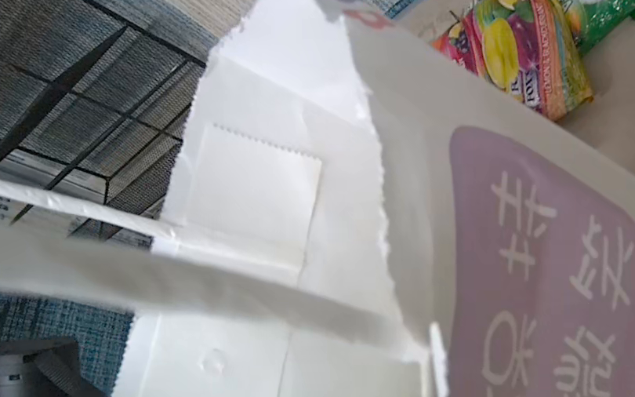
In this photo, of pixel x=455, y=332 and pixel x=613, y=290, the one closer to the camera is pixel x=455, y=332.
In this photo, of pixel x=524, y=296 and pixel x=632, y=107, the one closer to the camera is pixel x=524, y=296.
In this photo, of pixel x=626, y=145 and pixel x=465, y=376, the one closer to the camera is pixel x=465, y=376.
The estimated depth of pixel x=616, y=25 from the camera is 39 centimeters.
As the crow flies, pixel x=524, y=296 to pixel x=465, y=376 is 3 centimeters.
